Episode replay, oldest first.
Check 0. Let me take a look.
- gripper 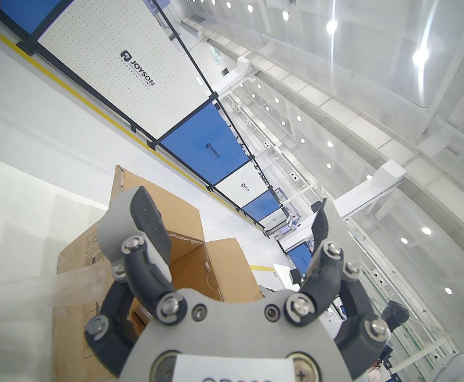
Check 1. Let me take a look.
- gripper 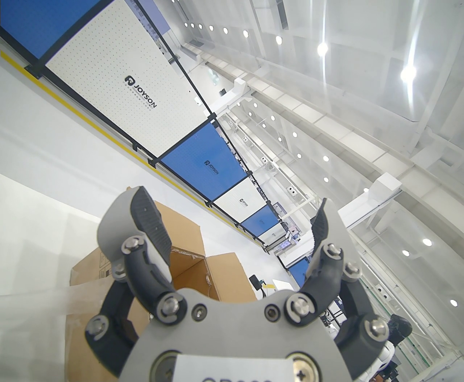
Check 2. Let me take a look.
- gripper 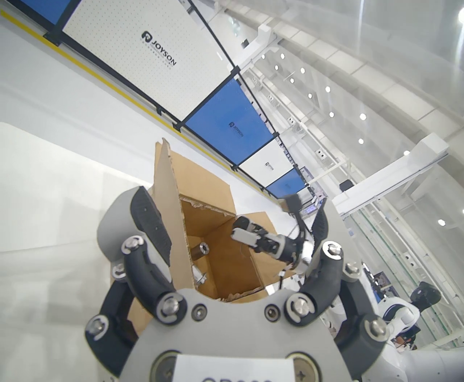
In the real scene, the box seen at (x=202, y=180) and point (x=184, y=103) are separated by 7 feet, point to point.
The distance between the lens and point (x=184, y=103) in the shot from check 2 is 7 feet.
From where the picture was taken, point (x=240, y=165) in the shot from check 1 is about 11 feet away.
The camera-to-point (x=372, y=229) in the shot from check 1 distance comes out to 23 feet.
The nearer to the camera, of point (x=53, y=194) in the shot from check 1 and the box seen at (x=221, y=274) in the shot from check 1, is the box seen at (x=221, y=274) in the shot from check 1.
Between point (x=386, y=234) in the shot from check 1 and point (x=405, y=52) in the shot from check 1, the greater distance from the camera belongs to point (x=386, y=234) in the shot from check 1.
